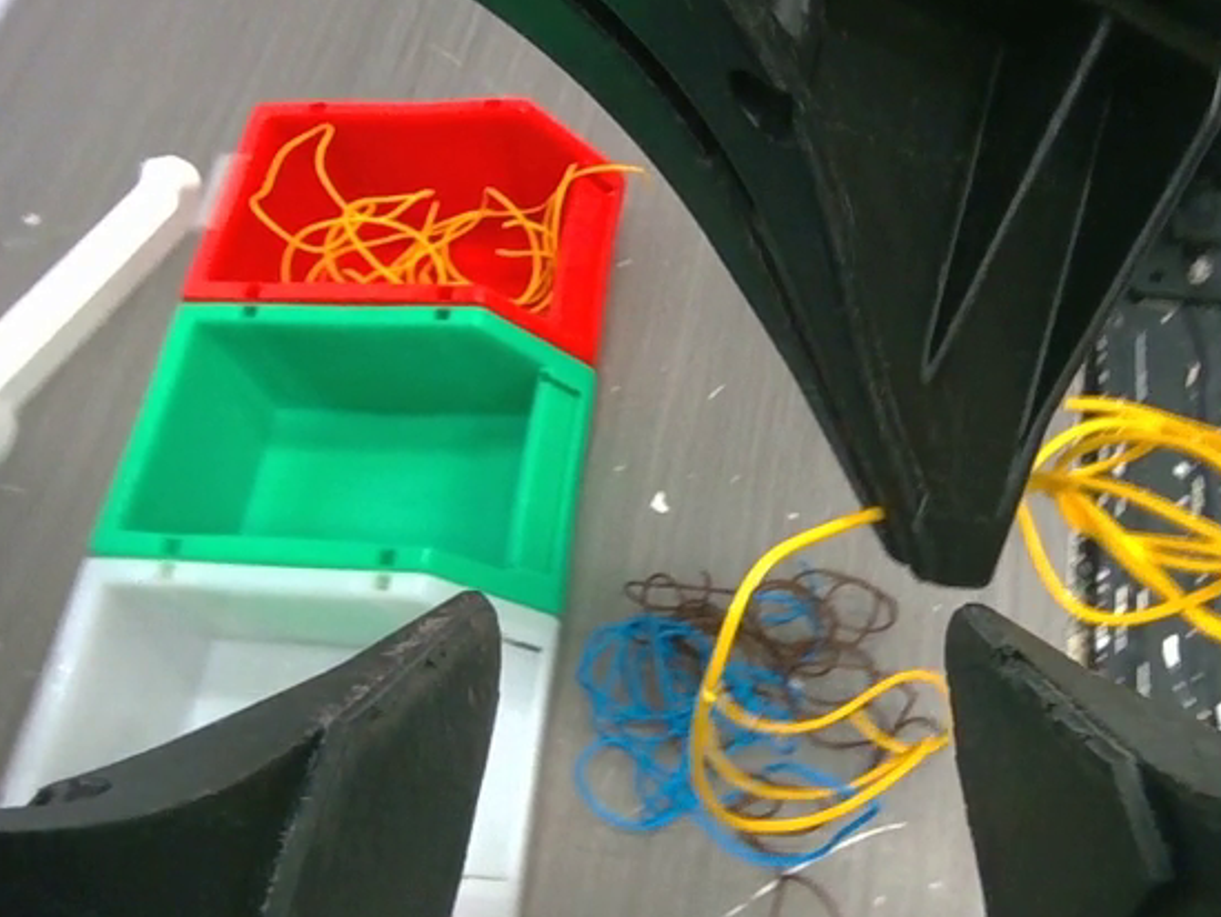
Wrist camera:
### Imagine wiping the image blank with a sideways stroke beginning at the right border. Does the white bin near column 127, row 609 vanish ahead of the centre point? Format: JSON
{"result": "no"}

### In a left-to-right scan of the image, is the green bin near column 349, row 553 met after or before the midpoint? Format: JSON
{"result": "before"}

